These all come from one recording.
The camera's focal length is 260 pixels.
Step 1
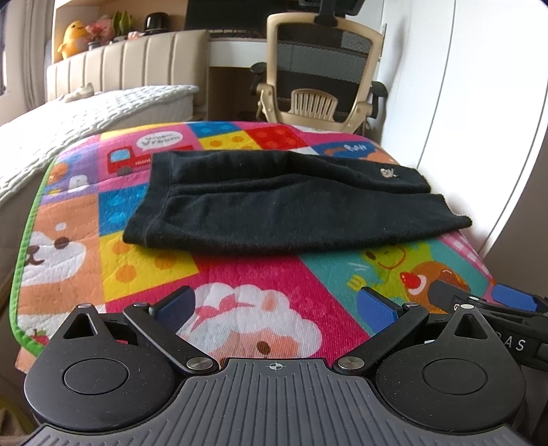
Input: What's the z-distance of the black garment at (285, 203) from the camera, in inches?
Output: 12.6
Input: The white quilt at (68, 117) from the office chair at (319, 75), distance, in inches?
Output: 43.5
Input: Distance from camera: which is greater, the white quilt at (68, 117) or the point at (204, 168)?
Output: white quilt at (68, 117)
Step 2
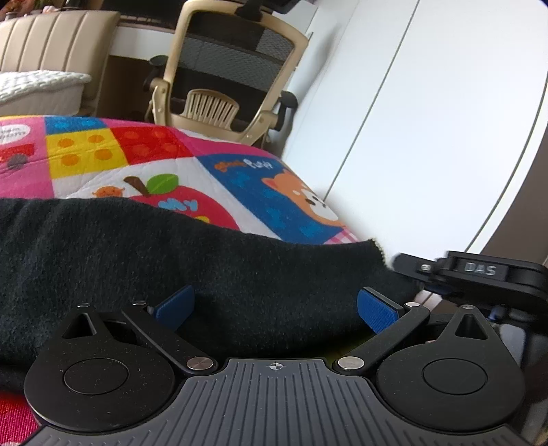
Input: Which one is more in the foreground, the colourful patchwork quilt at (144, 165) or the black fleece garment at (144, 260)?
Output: black fleece garment
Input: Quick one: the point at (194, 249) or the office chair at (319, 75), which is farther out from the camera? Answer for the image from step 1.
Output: office chair at (319, 75)
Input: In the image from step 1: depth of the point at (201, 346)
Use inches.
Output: 6.9
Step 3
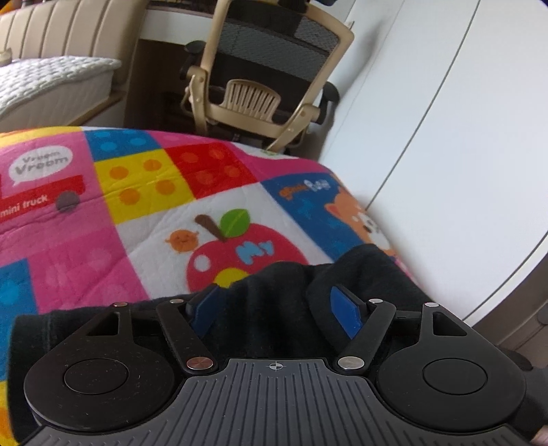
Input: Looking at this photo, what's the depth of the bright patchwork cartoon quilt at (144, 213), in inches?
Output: 9.3
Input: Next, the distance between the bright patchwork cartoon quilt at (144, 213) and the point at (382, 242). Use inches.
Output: 12.7
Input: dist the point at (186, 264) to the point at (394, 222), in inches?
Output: 18.4
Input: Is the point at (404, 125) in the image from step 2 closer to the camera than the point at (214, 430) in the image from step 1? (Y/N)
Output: N
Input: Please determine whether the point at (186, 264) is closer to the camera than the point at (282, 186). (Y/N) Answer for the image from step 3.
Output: Y
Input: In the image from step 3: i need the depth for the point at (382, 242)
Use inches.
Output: 14.4
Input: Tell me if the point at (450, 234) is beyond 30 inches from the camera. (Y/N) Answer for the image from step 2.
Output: N
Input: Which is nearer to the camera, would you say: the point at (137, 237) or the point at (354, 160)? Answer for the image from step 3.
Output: point at (137, 237)
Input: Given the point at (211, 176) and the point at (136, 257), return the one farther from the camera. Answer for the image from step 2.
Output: point at (211, 176)
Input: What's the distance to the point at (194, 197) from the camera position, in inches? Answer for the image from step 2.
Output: 10.5
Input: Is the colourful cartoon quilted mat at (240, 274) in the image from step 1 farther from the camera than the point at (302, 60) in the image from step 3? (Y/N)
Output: N
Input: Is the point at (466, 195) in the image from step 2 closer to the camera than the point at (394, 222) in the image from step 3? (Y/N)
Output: Y
